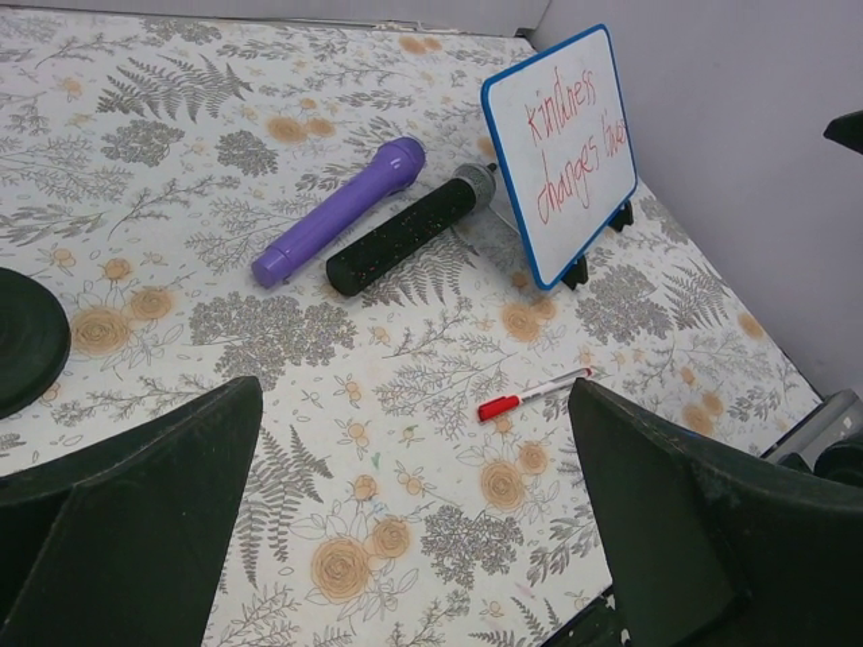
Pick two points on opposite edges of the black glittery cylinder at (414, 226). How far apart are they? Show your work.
Real span: about 3.8 cm
Edge pixels: (403, 210), (426, 243)
Apparent span = sqrt((426 - 403)^2 + (243 - 210)^2) = 40 px
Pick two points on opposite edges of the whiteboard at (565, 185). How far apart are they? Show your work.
Real span: about 23.4 cm
Edge pixels: (538, 53), (585, 280)
Apparent span = sqrt((585 - 538)^2 + (280 - 53)^2) = 232 px
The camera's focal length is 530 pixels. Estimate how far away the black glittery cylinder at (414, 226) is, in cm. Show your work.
Depth = focal length * real span / apparent span = 530 * 3.8 / 40 = 50.4 cm
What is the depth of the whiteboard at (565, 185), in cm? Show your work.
Depth = focal length * real span / apparent span = 530 * 23.4 / 232 = 53.5 cm
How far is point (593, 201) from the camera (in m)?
0.613
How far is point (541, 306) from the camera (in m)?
0.556
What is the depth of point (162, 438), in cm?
9.9
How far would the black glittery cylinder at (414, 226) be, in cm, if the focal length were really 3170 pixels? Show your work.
Depth = focal length * real span / apparent span = 3170 * 3.8 / 40 = 301.1 cm
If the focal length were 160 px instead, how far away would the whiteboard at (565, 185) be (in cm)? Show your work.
Depth = focal length * real span / apparent span = 160 * 23.4 / 232 = 16.1 cm
